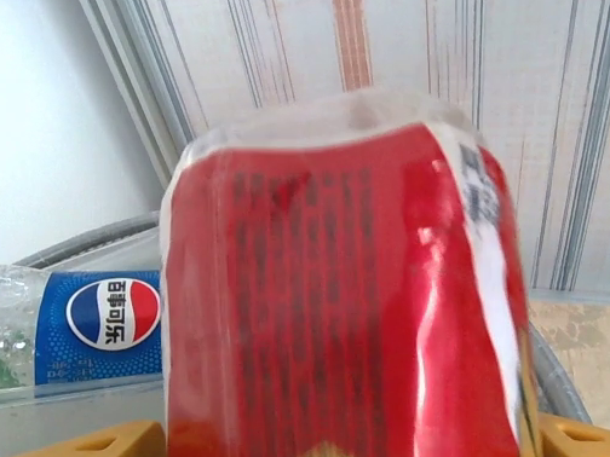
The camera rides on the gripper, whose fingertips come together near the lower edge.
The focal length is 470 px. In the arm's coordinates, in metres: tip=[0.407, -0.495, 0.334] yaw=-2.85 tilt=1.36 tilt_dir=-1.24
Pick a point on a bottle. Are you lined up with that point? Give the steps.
Bottle: at (27, 327)
Going straight down, the gripper lands at: (334, 436)
Gap right in the image ~ -0.091 m
Gap up in the image ~ 0.043 m
Image right, in the arm's axes = (cos(yaw), sin(yaw)) = (cos(-2.85), sin(-2.85)) = (-0.958, -0.287)
Image up, in the arm's axes = (-sin(yaw), cos(yaw)) = (0.287, -0.958)
Move = gap right * image right + gap up * image up = -0.091 * (-0.958, -0.287) + 0.043 * (0.287, -0.958) = (0.100, -0.015) m
Target = tip + move = (0.407, -0.495) + (0.100, -0.015) = (0.507, -0.510) m
Length of the move = sqrt(0.100**2 + (-0.015)**2) = 0.101 m
Lined up (within 0.02 m)? 0.101 >= 0.02, so no
